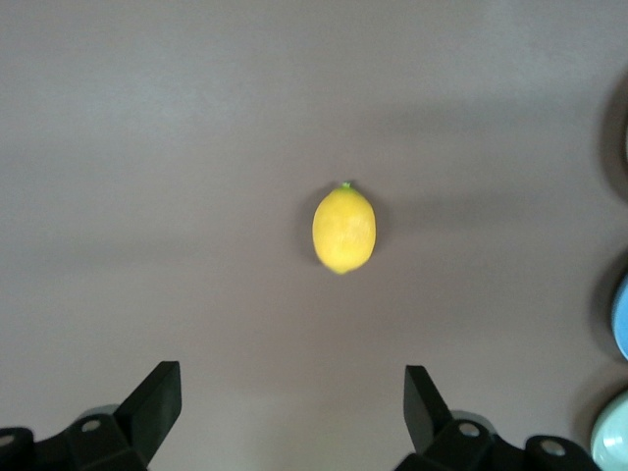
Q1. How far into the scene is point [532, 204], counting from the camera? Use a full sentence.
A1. Point [532, 204] appears at a camera distance of 40.6 centimetres.

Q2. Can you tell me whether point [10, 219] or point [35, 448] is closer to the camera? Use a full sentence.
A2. Of the two, point [10, 219] and point [35, 448], the one nearest the camera is point [35, 448].

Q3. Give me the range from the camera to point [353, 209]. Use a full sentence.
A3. Measured from the camera, point [353, 209] is 36.7 centimetres away.

